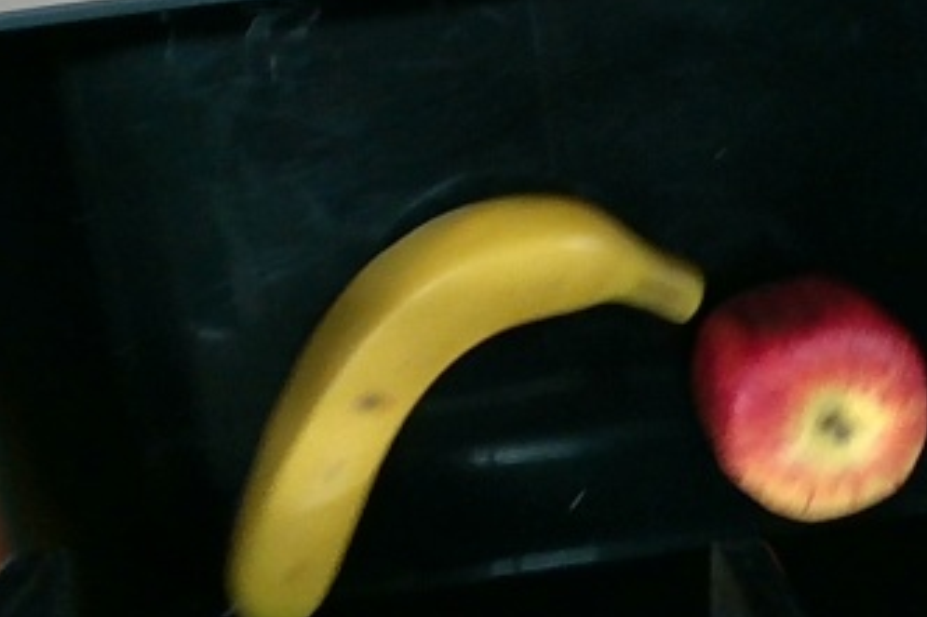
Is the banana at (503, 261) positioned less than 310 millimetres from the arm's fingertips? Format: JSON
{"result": true}
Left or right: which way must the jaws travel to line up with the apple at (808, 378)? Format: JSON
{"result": "right"}
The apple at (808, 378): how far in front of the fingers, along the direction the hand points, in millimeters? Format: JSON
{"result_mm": 153}
